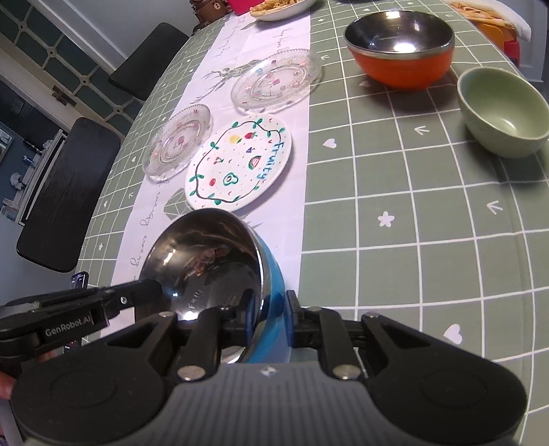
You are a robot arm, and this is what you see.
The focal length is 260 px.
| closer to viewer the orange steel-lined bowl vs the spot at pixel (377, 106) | orange steel-lined bowl |
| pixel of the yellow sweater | not in frame |
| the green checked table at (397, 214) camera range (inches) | 8.1 |
